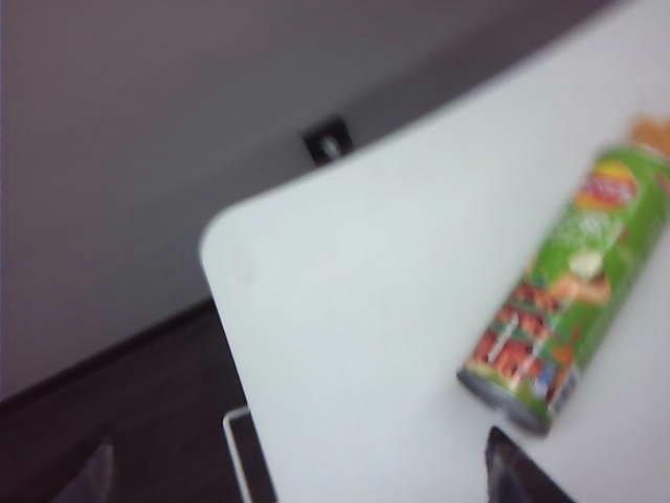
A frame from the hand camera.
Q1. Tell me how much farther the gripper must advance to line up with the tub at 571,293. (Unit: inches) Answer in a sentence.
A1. The tub at 571,293 lies ahead of the gripper tips, along the gripper axis, by 7.7 inches.

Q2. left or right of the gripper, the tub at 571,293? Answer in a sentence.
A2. From the hand's current position, the tub at 571,293 is to the right.

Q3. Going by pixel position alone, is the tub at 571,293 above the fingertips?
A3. Yes.

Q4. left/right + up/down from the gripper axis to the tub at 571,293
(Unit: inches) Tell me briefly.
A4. The gripper should go 6.1 inches right and 3.7 inches down.

